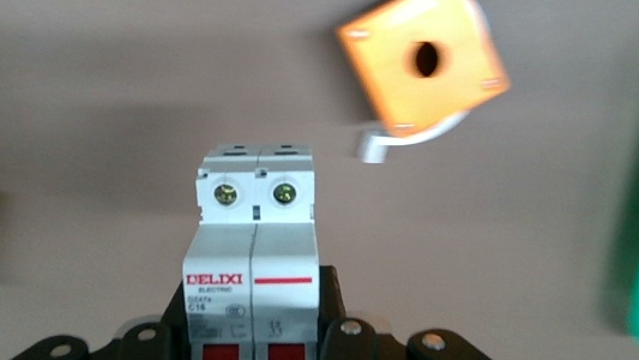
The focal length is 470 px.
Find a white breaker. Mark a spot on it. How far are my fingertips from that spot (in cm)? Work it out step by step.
Where the fingertips would meet: at (260, 290), depth ≈ 16.4 cm
White breaker: at (252, 263), depth ≈ 13.1 cm
Ahead = object depth − fingertip depth = 13.1 − 16.4 = -3.3 cm
Right of the fingertips ≈ 0.0 cm
Down from the fingertips ≈ -2.0 cm
Straight-line distance = √(ahead² + right² + down²) = √((-3.3)² + 0.0² + (-2.0)²) = 3.9 cm
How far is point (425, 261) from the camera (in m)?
0.368
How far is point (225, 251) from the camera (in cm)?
13.4
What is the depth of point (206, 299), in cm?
13.1
